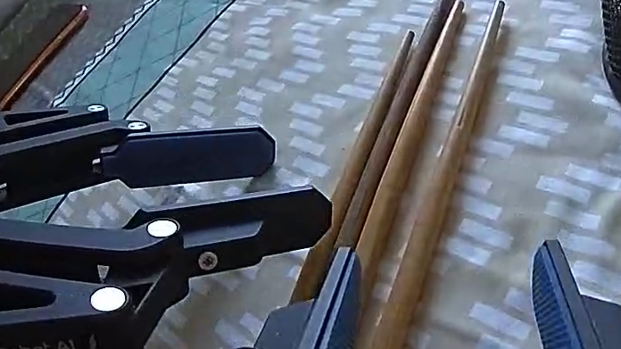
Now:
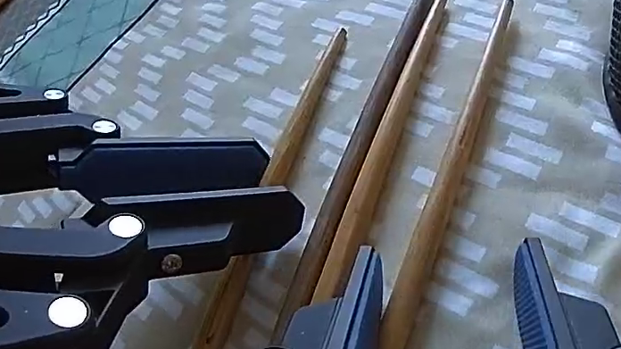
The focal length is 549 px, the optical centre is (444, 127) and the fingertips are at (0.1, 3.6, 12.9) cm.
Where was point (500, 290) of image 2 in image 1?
[516, 242]
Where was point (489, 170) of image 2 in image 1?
[502, 143]
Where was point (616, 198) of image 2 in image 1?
[615, 157]
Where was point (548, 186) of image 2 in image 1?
[555, 152]
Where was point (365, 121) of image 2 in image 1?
[393, 113]
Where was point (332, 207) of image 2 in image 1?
[366, 186]
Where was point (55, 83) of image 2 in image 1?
[115, 106]
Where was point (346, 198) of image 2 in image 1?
[379, 177]
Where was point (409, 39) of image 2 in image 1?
[430, 41]
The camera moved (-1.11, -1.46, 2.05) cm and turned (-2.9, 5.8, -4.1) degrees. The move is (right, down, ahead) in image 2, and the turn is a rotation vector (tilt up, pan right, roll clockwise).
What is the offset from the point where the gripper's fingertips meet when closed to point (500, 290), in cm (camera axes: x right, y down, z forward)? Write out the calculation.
Match in image 1: (516, 242)
Lens distortion: small
Corrected for the turn = (516, 242) rotated by (2.9, -5.8, 4.1) degrees = (452, 215)
Parallax in y = 215 - 290 = -75 px
Pixels from centre = 215 - 127 = 88 px
Depth = (focal length · move down - pixels from centre · move ahead) / parallax = (549 · (-1.46) - 88 · 2.05) / (-75) = (-801.54 - 180.4) / (-75) = -981.94 / (-75) = 13.1 cm
Right of the camera = (x - centre x) · depth / focal length = (500 - 444) · 13.1 / 549 = 1.3 cm
Down from the camera = (y - centre y) · depth / focal length = (290 - 127) · 13.1 / 549 = 3.9 cm
Offset = (right, down, depth) - fingertips = (1.3, 3.9, 13.1) - (0.1, 3.6, 12.9) = (1.2, 0.3, 0.2) cm
Between the fingers? yes
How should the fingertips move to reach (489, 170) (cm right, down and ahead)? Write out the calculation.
Match in image 1: (502, 143)
Lens distortion: small
Corrected for the turn = (502, 143) rotated by (2.9, -5.8, 4.1) degrees = (446, 117)
Parallax in y = 117 - 170 = -53 px
Pixels from centre = 117 - 127 = -10 px
Depth = (focal length · move down - pixels from centre · move ahead) / parallax = (549 · (-1.46) - (-10) · 2.05) / (-53) = (-801.54 - (-20.5)) / (-53) = -781.04 / (-53) = 14.7 cm
Right of the camera = (x - centre x) · depth / focal length = (489 - 444) · 14.7 / 549 = 1.2 cm
Down from the camera = (y - centre y) · depth / focal length = (170 - 127) · 14.7 / 549 = 1.2 cm
Offset = (right, down, depth) - fingertips = (1.2, 1.2, 14.7) - (0.1, 3.6, 12.9) = (1.1, -2.4, 1.8) cm
Between the fingers? no
